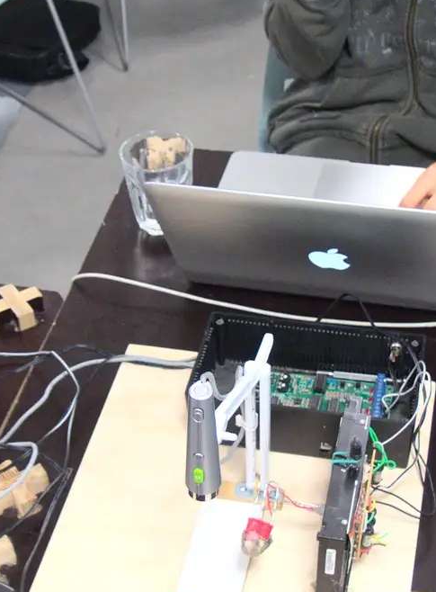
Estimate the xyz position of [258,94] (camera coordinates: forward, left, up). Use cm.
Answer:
(290, -11, 55)

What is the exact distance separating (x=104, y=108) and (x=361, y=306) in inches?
73.6

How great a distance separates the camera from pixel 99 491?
3.34ft

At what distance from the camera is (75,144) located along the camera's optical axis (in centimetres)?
280

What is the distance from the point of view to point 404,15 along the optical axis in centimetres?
155

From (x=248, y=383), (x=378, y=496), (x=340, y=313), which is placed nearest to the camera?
(x=248, y=383)

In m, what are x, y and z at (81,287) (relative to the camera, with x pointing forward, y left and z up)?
(1.25, 0.16, 0.01)

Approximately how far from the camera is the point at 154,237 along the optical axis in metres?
1.30

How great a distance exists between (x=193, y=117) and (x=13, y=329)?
171cm

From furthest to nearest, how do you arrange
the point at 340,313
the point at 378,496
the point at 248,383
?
the point at 340,313, the point at 378,496, the point at 248,383

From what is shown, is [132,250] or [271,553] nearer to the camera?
[271,553]

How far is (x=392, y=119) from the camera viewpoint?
5.18 feet

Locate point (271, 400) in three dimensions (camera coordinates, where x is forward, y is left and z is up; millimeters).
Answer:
(1055, -53, -103)

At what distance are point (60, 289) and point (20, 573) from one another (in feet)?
4.65

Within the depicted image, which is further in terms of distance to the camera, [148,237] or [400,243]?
[148,237]

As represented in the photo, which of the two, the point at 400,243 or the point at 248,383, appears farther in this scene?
the point at 400,243

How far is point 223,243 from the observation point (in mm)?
1140

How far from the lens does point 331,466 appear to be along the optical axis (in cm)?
97

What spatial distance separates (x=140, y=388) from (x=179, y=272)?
0.19m

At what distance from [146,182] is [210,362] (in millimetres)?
235

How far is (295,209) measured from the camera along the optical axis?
3.45 feet

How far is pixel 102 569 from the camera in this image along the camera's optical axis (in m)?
0.95

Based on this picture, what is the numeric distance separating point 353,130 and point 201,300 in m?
0.51
